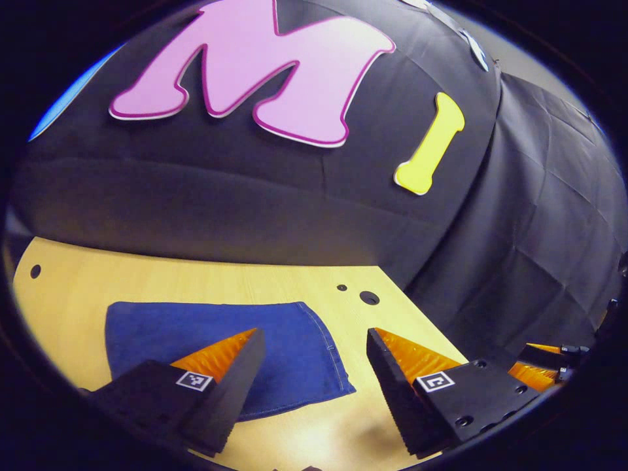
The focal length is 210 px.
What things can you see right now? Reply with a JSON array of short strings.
["light wooden table", "folded dark blue cloth", "black fabric backdrop", "pink letter M", "yellow letter I", "gripper jaws with orange parts", "black-and-white square markers"]
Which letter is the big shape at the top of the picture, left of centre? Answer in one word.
M
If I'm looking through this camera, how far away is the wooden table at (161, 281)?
about 355 mm
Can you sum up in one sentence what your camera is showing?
A folded piece of dark blue cloth lies on a light wooden table in front of my gripper's two jaws, with black fabric behind it decorated with large colourful cut-out letters.
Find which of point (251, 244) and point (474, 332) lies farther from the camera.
point (474, 332)
